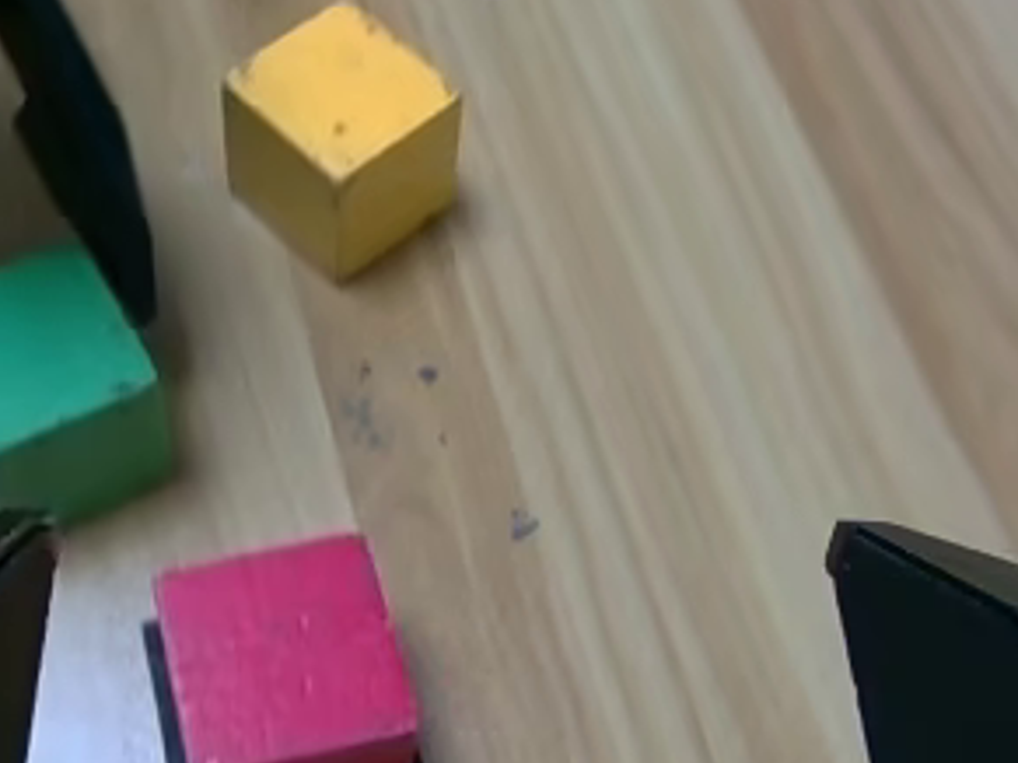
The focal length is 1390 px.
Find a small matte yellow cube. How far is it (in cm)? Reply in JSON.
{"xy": [341, 131], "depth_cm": 30.2}
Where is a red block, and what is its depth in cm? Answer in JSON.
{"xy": [288, 673], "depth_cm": 24.1}
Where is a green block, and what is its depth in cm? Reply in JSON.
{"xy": [40, 372], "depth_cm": 27.0}
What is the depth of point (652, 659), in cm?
28.5
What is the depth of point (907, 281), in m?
0.333
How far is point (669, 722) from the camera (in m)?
0.278
